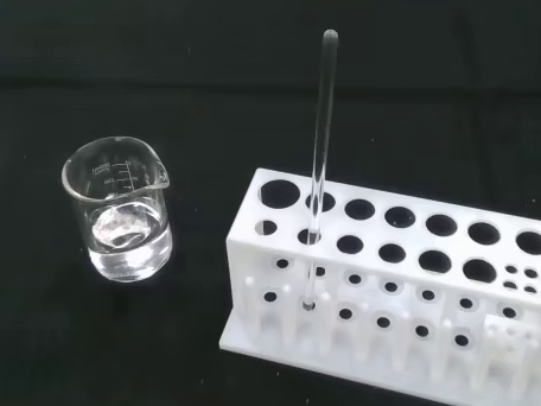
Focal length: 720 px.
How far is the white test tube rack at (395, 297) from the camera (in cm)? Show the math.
True size: about 13.3 cm
Edge pixels: (376, 385), (420, 198)
Size in pixels = sqrt((420 - 376)^2 + (385 - 198)^2) = 192 px
Depth = focal length * true size / size in pixels = 720 * 13.3 / 192 = 49.9 cm
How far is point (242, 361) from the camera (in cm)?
51.8
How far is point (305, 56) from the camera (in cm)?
77.6
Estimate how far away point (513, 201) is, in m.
0.627
